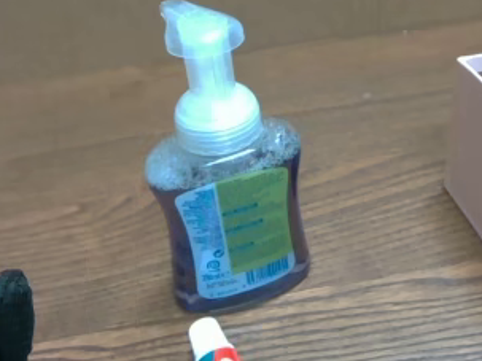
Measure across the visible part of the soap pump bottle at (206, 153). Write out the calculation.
Physical span ≈ 7.8 cm
Edge pixels: (147, 159), (300, 146)
Span in the image = √((300 − 147)² + (159 − 146)²) = 154 px
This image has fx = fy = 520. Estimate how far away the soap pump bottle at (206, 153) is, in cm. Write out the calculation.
Depth = focal length × physical span / span in the image = 520 × 7.8 / 154 = 26.3 cm
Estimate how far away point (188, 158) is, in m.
0.254
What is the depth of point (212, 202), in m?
0.255
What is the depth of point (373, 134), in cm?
44.8
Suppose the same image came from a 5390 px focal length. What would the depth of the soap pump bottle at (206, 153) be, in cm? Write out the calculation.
Depth = focal length × physical span / span in the image = 5390 × 7.8 / 154 = 273.0 cm
